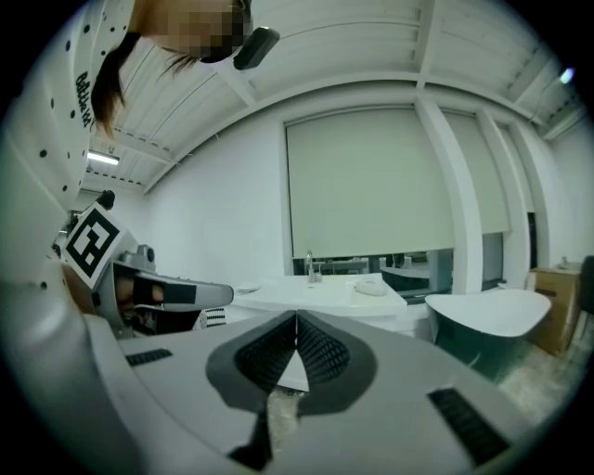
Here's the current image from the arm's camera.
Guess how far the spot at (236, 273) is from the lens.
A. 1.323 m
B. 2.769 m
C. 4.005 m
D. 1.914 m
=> A.
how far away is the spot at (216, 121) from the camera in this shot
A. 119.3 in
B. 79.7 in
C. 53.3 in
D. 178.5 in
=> C.
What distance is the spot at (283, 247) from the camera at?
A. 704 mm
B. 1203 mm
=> B.
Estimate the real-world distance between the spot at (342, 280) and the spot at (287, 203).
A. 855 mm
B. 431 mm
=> A.
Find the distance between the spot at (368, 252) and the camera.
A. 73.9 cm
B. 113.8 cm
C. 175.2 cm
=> B.
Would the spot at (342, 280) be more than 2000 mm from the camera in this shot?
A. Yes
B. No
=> B.
